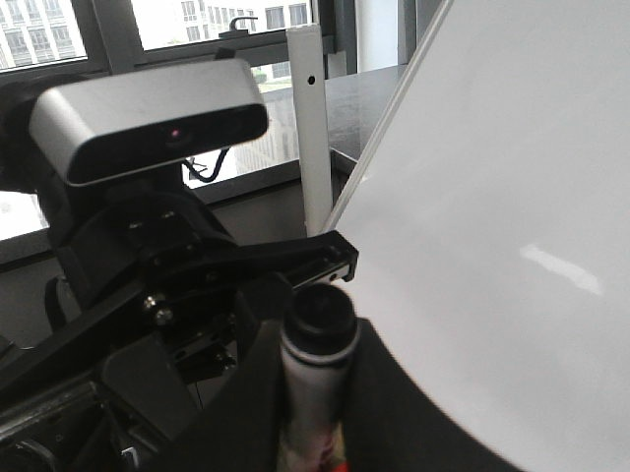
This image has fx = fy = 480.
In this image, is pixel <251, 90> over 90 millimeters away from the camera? Yes.
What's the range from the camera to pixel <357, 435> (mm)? Depth: 87 millimeters.
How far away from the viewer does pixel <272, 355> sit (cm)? About 9.4 centimeters from the camera.
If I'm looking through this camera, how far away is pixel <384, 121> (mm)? Depth: 589 millimeters.
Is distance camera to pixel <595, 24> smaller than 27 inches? Yes.
